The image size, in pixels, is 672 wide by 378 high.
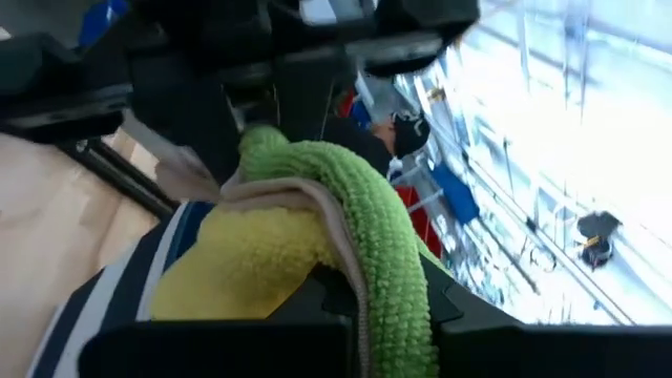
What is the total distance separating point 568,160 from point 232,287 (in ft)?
14.673

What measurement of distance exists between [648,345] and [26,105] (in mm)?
165

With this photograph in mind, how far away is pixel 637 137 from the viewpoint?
117.97 inches

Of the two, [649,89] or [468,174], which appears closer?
[649,89]

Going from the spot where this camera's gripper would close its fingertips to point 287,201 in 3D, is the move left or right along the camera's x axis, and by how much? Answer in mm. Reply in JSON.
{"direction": "left", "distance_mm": 25}

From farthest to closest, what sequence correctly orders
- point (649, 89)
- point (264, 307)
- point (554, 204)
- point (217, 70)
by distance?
point (554, 204) → point (649, 89) → point (217, 70) → point (264, 307)

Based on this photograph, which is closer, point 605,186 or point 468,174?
point 605,186

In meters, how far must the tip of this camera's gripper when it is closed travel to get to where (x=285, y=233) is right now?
0.031

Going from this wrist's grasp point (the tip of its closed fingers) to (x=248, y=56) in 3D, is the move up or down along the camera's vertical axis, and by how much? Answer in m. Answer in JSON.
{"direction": "up", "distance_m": 0.068}

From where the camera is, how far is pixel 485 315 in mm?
60

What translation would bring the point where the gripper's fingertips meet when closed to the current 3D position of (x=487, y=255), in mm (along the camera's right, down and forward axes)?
(2142, 914, 4741)

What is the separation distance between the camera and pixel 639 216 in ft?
10.608

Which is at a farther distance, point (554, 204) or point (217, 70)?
point (554, 204)

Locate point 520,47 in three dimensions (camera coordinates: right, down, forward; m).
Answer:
(2.025, -1.577, 3.736)

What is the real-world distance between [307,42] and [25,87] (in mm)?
98

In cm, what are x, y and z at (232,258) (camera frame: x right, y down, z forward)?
(-3.0, 1.9, 9.6)

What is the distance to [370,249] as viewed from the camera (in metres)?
0.076

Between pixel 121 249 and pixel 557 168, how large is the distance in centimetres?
443.7

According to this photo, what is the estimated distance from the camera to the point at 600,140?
10.900 feet

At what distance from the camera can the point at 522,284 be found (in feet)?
15.444

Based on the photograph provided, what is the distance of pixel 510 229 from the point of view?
4.714 m

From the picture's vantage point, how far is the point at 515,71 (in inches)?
154.66

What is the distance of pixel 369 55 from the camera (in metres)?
0.144

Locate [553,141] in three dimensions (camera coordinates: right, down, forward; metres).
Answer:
(2.445, -0.554, 3.813)

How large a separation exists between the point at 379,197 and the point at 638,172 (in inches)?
160.99

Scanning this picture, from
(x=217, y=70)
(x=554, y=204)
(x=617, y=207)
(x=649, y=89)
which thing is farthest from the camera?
(x=554, y=204)

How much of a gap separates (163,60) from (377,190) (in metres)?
0.093
